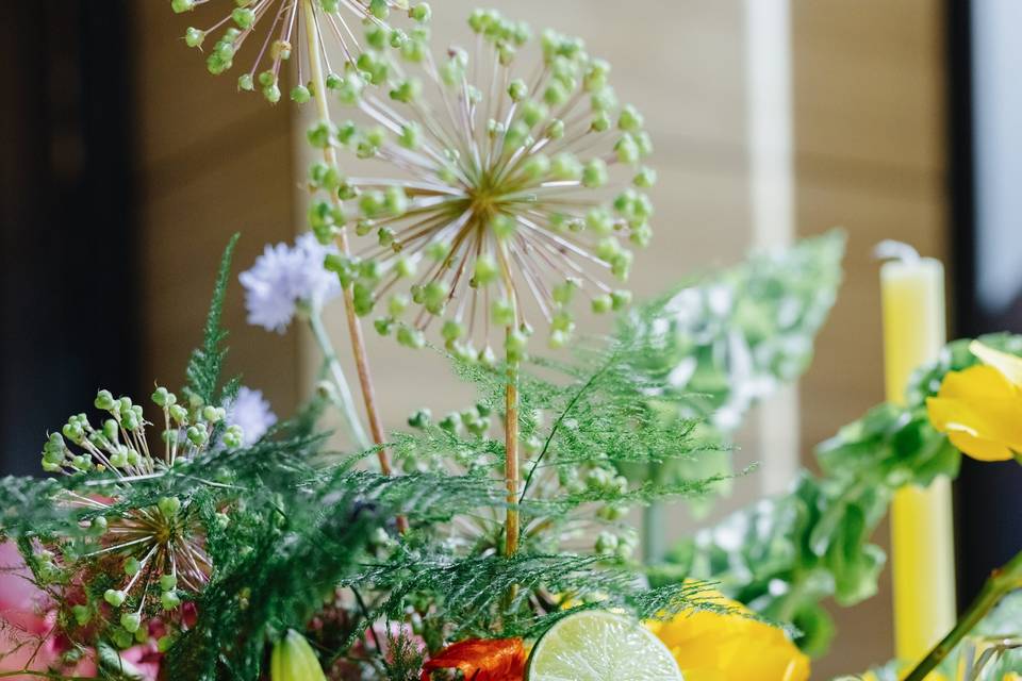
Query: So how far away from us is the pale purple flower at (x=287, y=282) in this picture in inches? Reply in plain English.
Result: The pale purple flower at (x=287, y=282) has a depth from the camera of 24.7 in.
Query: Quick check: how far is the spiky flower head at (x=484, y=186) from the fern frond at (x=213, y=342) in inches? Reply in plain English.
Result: The segment joining the spiky flower head at (x=484, y=186) and the fern frond at (x=213, y=342) has a length of 3.9 in.
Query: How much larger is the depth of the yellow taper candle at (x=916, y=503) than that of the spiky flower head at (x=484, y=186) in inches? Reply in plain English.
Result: The depth offset of the yellow taper candle at (x=916, y=503) relative to the spiky flower head at (x=484, y=186) is 9.5 in.
